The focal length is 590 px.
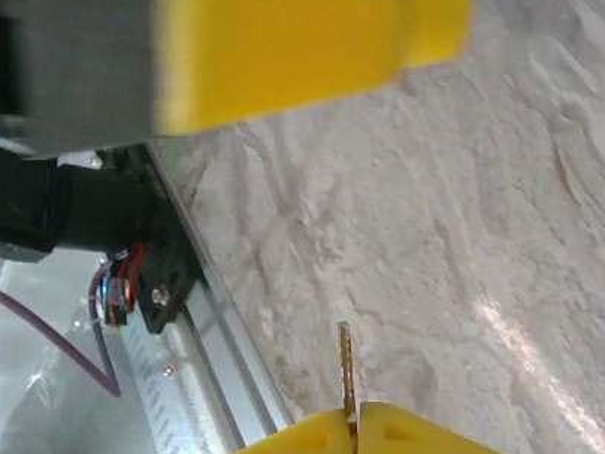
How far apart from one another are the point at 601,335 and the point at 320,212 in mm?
155

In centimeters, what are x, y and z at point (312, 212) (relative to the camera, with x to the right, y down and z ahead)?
(0.6, -0.8, 30.8)

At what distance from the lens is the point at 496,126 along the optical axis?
22.4 centimetres

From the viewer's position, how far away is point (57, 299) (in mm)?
617

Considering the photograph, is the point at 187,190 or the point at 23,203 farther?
the point at 187,190

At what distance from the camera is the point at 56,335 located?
39.5 centimetres

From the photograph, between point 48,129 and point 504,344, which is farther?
point 504,344

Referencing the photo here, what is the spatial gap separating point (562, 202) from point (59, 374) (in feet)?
1.75

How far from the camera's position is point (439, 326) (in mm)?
235

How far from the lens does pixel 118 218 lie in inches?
16.94

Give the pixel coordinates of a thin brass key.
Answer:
(345, 368)

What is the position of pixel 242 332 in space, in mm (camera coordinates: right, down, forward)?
(-34, 62, 347)

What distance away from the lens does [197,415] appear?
0.37 m

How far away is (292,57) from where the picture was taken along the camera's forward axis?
9.0cm

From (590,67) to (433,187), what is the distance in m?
0.08

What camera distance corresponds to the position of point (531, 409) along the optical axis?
0.20m

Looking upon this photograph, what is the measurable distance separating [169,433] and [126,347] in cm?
9.9

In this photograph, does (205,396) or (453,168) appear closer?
(453,168)
